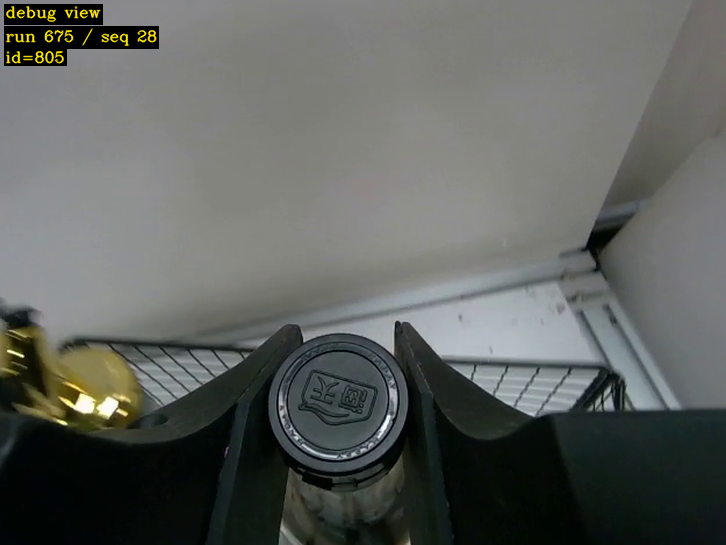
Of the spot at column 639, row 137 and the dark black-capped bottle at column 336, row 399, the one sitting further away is the spot at column 639, row 137.
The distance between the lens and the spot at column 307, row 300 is forty-nine centimetres.
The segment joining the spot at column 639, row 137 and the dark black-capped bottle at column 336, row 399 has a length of forty-five centimetres.
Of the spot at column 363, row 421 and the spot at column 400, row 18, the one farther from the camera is the spot at column 400, row 18.
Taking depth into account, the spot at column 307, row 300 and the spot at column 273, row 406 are thirty-nine centimetres apart.
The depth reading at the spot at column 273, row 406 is ten centimetres.
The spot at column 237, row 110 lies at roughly thirty-one centimetres from the camera.
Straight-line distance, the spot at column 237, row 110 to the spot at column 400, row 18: twelve centimetres.
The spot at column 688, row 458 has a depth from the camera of three centimetres.
